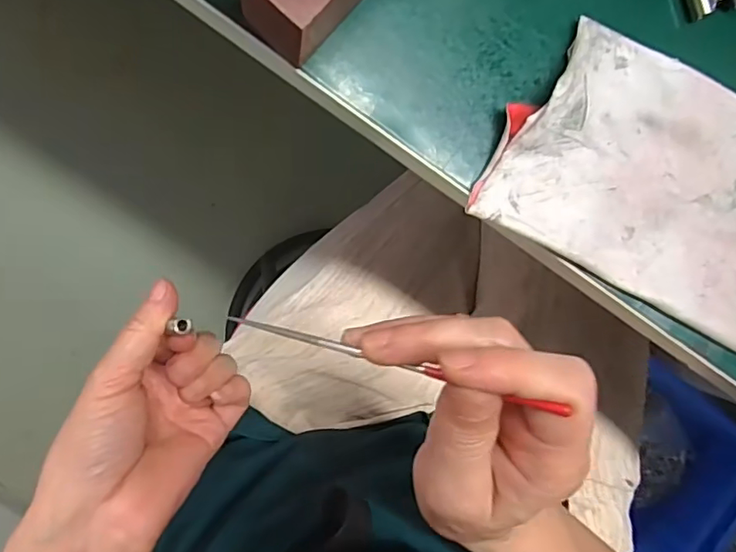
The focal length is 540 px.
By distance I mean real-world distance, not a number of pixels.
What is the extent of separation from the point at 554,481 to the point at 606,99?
133mm

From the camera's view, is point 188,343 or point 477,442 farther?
point 188,343

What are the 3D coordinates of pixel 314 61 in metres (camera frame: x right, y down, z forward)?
(-0.020, -0.079, 0.195)

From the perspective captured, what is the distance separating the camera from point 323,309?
387mm

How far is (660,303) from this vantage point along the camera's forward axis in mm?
211

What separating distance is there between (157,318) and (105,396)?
0.039 metres

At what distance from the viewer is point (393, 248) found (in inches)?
15.56

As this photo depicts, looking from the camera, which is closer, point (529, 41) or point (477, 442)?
point (477, 442)

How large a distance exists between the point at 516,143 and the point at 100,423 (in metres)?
0.199

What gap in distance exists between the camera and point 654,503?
1.033 m

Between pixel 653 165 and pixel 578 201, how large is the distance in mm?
33

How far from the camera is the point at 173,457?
0.247 m

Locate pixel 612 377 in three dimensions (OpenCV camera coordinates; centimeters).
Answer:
(16.2, 6.7, 37.5)

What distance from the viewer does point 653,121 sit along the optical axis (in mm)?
204

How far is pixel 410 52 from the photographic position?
201 mm

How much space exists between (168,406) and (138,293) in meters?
0.896

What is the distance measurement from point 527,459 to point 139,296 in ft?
3.394

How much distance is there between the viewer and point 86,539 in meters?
0.217

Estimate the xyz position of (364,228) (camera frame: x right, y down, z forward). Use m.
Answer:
(-0.003, -0.037, 0.424)

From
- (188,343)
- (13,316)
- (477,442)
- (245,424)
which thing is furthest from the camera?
(13,316)

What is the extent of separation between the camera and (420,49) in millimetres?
201

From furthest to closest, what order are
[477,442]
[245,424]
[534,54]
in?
[245,424] → [534,54] → [477,442]
